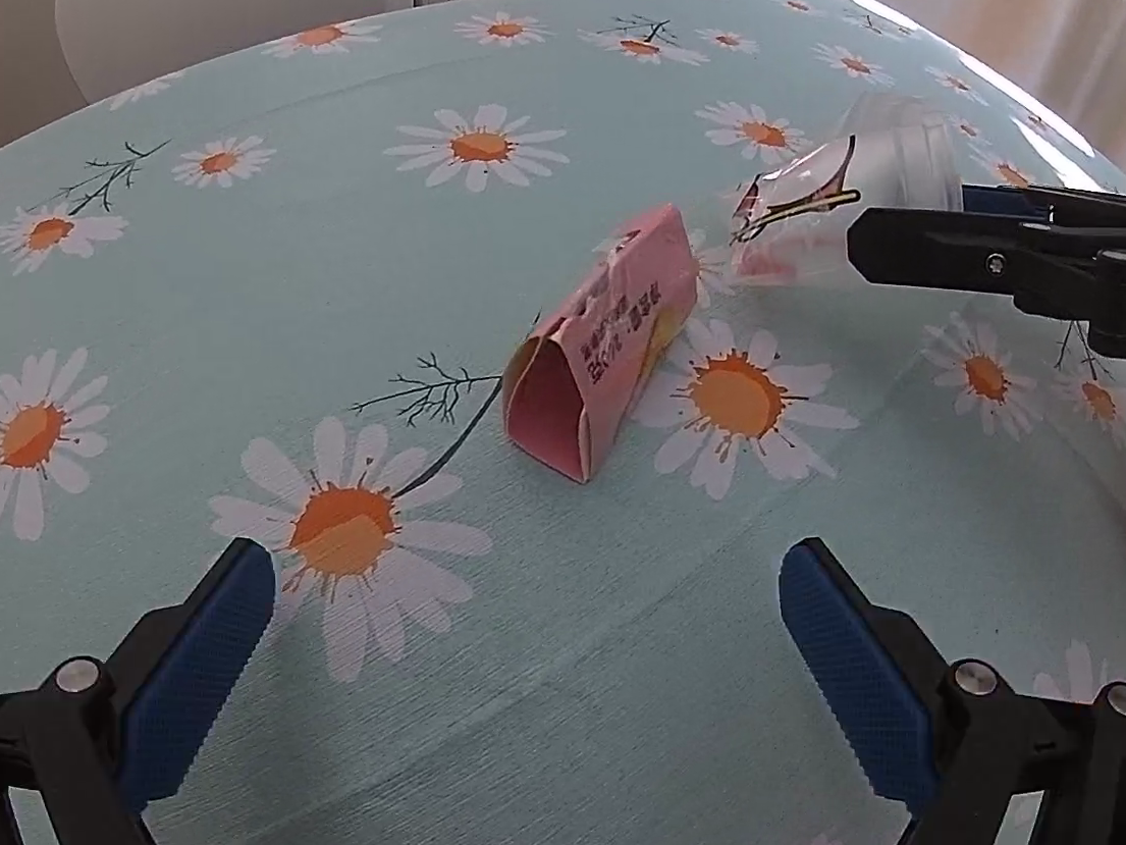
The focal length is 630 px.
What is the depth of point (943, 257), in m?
0.121
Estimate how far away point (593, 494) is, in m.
0.141
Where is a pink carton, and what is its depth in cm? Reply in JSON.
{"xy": [579, 370], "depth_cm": 12.2}
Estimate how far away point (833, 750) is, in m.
0.103
